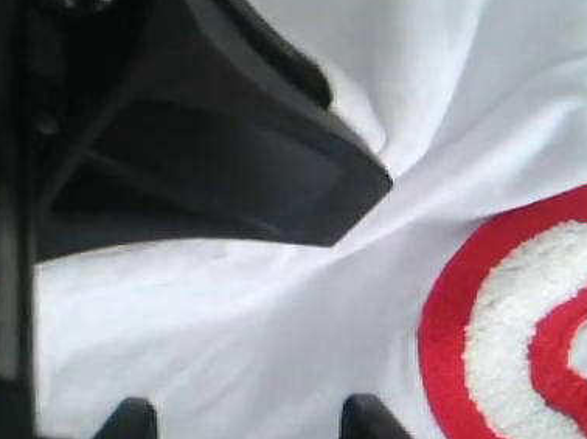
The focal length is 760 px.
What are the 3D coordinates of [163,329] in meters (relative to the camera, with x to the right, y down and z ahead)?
(-0.036, 0.031, 0.210)

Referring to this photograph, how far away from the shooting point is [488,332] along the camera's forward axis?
0.197 meters

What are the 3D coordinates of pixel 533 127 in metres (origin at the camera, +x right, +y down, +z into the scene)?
(0.059, -0.023, 0.195)

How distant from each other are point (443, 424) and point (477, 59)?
0.094 m

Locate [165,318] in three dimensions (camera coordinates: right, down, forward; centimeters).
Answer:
(-3.6, 2.8, 21.1)

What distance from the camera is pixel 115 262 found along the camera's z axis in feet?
0.697

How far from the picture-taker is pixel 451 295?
19.8 cm

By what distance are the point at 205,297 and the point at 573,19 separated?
0.391 ft

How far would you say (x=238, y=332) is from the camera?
208 millimetres

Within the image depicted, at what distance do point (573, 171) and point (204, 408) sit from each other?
0.113 meters

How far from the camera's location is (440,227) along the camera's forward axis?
0.201 m

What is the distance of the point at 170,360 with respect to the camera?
0.209 meters

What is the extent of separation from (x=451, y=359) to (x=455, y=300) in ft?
0.050

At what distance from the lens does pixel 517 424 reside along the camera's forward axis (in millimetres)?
201

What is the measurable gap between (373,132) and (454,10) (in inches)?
1.51

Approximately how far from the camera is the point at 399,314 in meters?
0.200

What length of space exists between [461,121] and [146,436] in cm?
13.0

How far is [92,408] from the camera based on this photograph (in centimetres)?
20.7
